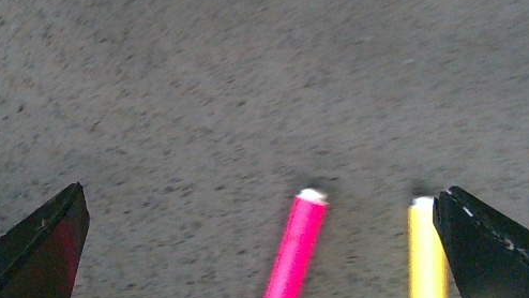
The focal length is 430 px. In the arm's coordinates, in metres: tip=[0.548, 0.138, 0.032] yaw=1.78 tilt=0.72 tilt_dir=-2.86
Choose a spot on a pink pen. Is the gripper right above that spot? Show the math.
Pink pen: at (296, 252)
Going straight down, the gripper lands at: (247, 190)
Error right in the picture: about 0.024 m
Error up in the picture: about -0.029 m
Picture right, in the arm's axes = (cos(yaw), sin(yaw)) = (cos(1.78), sin(1.78)) = (-0.208, 0.978)
Picture up, in the arm's axes = (-sin(yaw), cos(yaw)) = (-0.978, -0.208)
Move = error right * picture right + error up * picture up = 0.024 * (-0.208, 0.978) + (-0.029) * (-0.978, -0.208) = (0.023, 0.030) m
Goal = tip + move = (0.548, 0.138) + (0.023, 0.030) = (0.571, 0.168) m
Length of the move = sqrt(0.023^2 + 0.030^2) = 0.038 m
Lined up (within 0.02 m)? 0.038 >= 0.02, so no
